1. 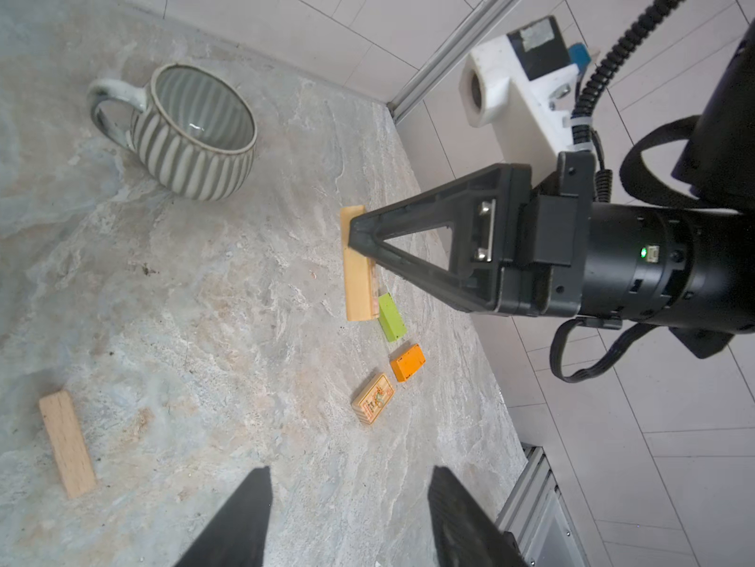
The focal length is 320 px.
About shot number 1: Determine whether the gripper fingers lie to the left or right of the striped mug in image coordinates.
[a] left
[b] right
[b]
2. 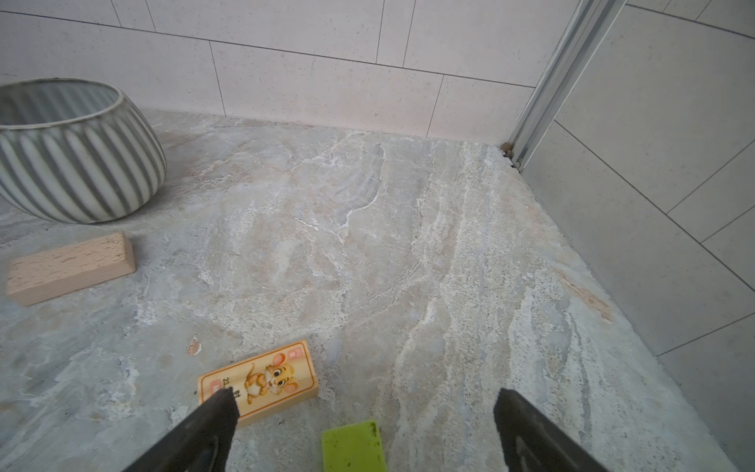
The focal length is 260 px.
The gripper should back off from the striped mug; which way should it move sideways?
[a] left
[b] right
[b]
